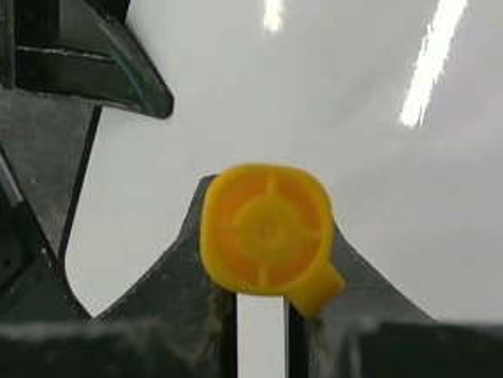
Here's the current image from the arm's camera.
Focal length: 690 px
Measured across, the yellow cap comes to 0.6 inches.
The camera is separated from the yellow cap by 3.2 inches.
